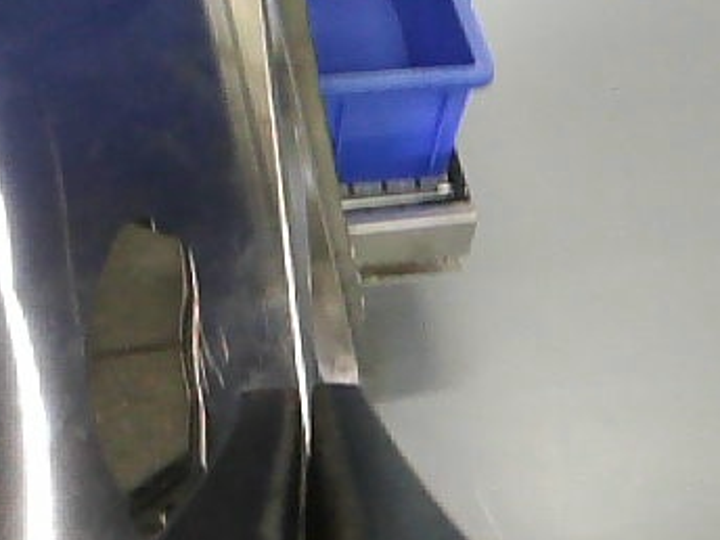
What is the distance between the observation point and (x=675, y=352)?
125.9 centimetres

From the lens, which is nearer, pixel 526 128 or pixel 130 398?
pixel 130 398

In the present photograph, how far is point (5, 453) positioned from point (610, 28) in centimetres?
142.8

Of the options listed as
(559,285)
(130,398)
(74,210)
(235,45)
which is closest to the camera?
(130,398)

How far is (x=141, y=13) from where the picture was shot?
1.426 ft

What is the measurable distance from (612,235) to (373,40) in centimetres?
40.1

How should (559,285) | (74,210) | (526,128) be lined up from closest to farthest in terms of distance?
(74,210) → (559,285) → (526,128)

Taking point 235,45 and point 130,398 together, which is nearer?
point 130,398

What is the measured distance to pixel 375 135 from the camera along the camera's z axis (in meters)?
1.091

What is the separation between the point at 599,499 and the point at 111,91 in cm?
92.1

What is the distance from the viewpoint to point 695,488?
118.1 centimetres

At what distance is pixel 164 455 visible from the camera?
0.310 m

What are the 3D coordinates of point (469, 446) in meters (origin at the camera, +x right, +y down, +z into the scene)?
(0.125, 0.203, 1.216)

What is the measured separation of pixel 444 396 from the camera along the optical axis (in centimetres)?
125.0

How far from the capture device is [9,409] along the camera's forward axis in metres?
0.337

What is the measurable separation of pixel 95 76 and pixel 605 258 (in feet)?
3.288

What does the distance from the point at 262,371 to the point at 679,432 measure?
98.0 cm

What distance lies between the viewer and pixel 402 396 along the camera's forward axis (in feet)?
4.149

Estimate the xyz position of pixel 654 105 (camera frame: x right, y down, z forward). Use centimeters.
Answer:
(42.6, -24.0, 152.7)

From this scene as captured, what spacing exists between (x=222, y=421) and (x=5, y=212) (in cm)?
12.6

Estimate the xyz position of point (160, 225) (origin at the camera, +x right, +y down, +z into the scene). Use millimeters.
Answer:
(-73, -16, 372)

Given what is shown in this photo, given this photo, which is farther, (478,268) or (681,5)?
(681,5)

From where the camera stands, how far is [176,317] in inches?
13.26
